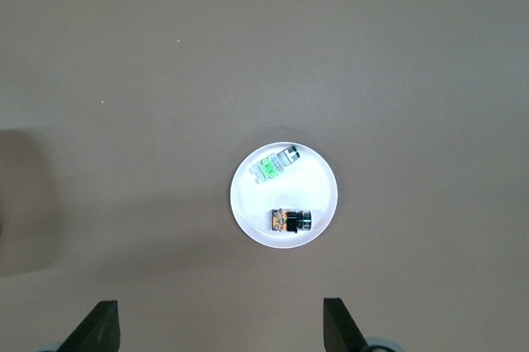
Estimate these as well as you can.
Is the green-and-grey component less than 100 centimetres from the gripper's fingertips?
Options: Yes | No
Yes
